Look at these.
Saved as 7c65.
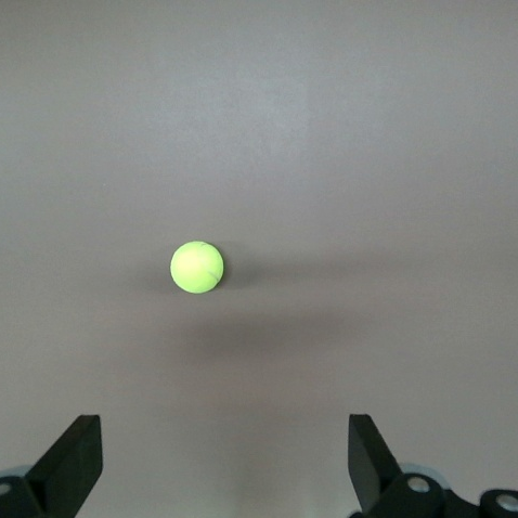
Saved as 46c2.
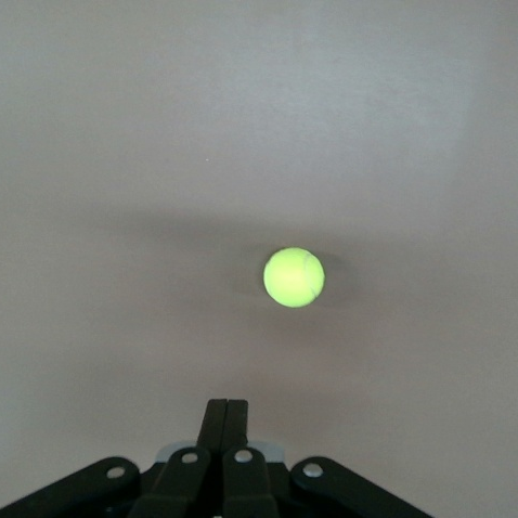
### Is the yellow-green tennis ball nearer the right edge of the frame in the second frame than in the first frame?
yes

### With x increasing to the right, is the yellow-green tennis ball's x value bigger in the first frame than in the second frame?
no

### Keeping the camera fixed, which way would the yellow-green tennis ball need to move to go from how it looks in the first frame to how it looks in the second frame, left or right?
right

